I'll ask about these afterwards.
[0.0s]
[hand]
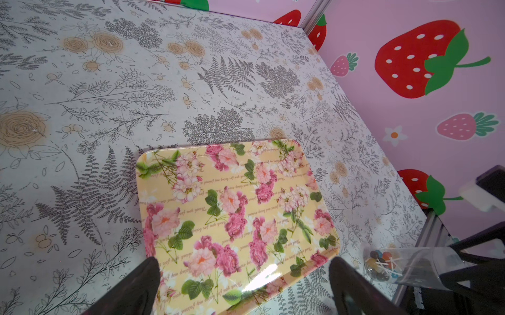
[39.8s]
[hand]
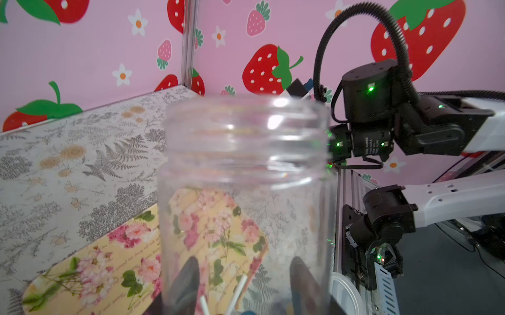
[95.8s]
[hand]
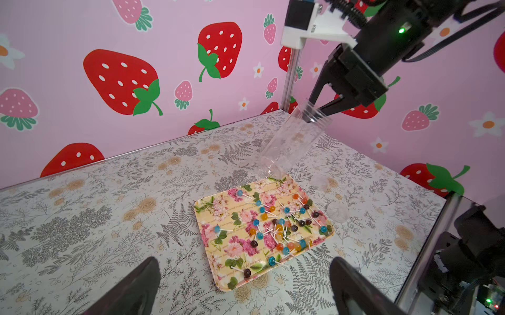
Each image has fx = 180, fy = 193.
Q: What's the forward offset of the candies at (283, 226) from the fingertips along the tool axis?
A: 24.2 centimeters
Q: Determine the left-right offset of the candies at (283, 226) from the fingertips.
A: 8.8 centimeters right
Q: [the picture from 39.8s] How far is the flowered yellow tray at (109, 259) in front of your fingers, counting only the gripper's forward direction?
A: 11.4 centimeters
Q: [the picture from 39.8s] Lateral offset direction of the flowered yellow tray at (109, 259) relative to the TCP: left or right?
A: left
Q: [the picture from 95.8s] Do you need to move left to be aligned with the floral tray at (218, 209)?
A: yep
